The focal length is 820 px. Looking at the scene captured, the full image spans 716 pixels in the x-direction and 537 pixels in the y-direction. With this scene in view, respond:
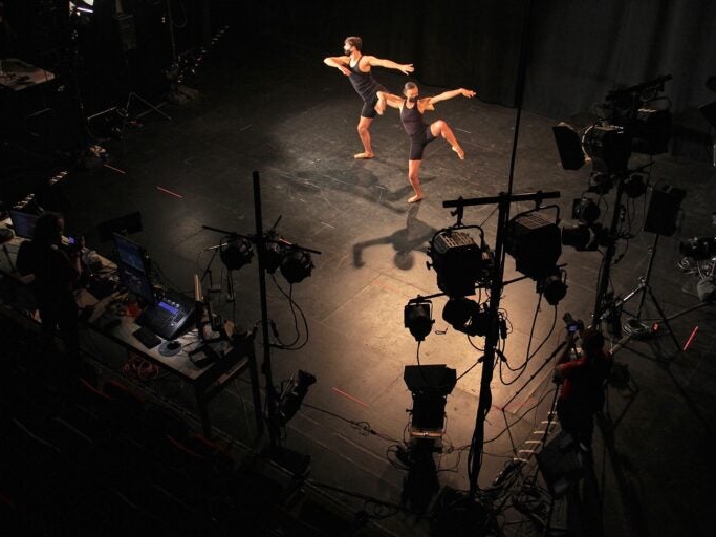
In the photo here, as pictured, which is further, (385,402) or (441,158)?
(441,158)

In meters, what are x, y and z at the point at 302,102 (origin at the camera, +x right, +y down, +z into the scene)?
(-0.82, -2.46, 12.08)

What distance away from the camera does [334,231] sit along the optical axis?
9.04 metres

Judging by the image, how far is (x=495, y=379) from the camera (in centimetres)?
704

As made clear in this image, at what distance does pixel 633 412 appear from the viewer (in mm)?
6674

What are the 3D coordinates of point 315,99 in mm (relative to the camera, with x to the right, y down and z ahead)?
(-641, -2522, 12171)

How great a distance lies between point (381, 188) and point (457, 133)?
1.87 m

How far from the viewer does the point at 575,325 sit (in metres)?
6.00

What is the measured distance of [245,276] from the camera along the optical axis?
830 centimetres

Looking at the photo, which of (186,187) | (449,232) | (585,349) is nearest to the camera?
(449,232)

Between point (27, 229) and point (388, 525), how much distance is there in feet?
12.7

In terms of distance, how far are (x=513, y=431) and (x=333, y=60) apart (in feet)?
18.5

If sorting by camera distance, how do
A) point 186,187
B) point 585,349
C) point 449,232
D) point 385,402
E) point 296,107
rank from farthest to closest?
point 296,107 > point 186,187 > point 385,402 > point 585,349 > point 449,232

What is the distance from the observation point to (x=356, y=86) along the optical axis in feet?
33.5

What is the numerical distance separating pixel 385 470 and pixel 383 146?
18.3 ft

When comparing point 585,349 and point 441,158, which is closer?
point 585,349

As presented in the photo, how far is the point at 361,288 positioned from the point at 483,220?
1.89 m

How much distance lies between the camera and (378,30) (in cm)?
1305

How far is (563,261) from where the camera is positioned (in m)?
8.46

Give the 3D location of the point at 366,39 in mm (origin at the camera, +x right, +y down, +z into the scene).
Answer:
(135, -3701, 13214)

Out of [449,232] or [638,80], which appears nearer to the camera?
[449,232]

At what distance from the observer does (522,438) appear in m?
6.47

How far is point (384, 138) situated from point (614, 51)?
319cm
